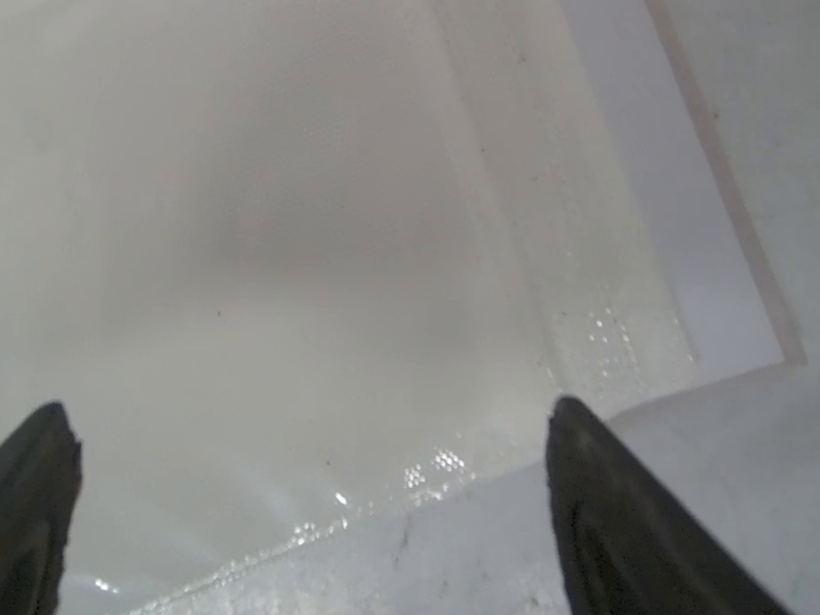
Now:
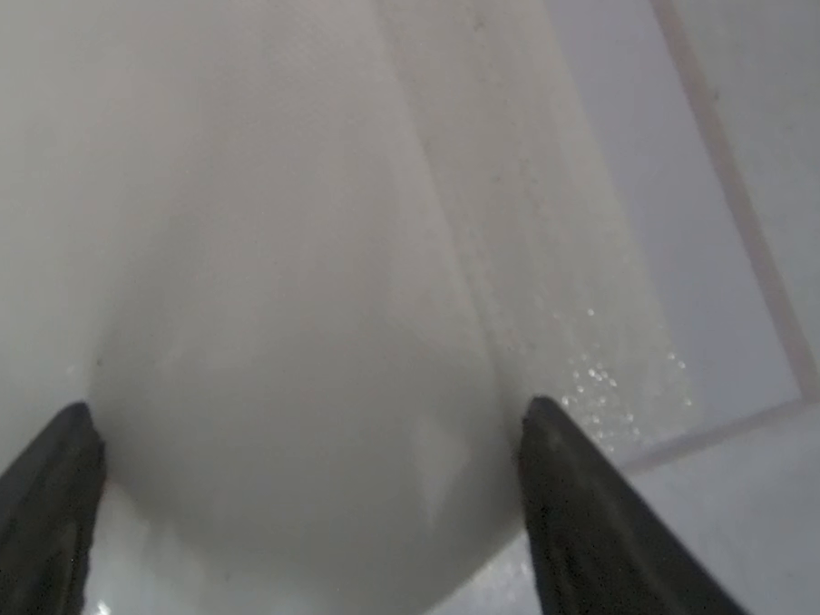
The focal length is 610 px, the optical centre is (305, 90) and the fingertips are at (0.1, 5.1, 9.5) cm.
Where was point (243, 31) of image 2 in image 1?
[342, 65]
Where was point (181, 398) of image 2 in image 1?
[282, 342]
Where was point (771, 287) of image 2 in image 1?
[760, 272]
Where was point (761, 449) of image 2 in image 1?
[750, 404]
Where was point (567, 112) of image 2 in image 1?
[591, 127]
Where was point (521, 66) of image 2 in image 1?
[555, 91]
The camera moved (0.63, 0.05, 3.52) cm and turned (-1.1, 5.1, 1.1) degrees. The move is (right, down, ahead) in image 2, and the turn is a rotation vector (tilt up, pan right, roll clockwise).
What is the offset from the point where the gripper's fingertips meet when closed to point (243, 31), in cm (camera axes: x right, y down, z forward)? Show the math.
Match in image 1: (342, 65)
Lens distortion: small
Corrected for the turn = (342, 65) rotated by (1.1, -5.1, -1.1) degrees = (287, 53)
Parallax in x = 287 - 243 = 44 px
Pixels from centre = 287 - 305 = -18 px
Depth = (focal length * move right - pixels from centre * move ahead) / parallax = (610 * 0.63 - (-18) * 3.52) / 44 = (384.3 - (-63.36)) / 44 = 447.66 / 44 = 10.2 cm
Right of the camera = (x - centre x) * depth / focal length = (243 - 305) * 10.2 / 610 = -1.0 cm
Down from the camera = (y - centre y) * depth / focal length = (31 - 90) * 10.2 / 610 = -1.0 cm
Offset = (right, down, depth) - fingertips = (-1.0, -1.0, 10.2) - (0.1, 5.1, 9.5) = (-1.1, -6.1, 0.7) cm
If I closed now, would that point be between the fingertips? no
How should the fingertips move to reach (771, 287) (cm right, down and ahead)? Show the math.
Match in image 1: (760, 272)
Lens distortion: small
Corrected for the turn = (760, 272) rotated by (1.1, -5.1, -1.1) degrees = (682, 241)
Parallax in x = 682 - 771 = -89 px
Pixels from centre = 682 - 305 = 377 px
Depth = (focal length * move right - pixels from centre * move ahead) / parallax = (610 * 0.63 - 377 * 3.52) / (-89) = (384.3 - 1327.04) / (-89) = -942.74 / (-89) = 10.6 cm
Right of the camera ≈ 8.1 cm
Down from the camera ≈ 3.2 cm
Offset = (right, down, depth) - fingertips = (8.1, 3.2, 10.6) - (0.1, 5.1, 9.5) = (8.0, -1.9, 1.1) cm
If I closed now, would that point be between the fingertips? no
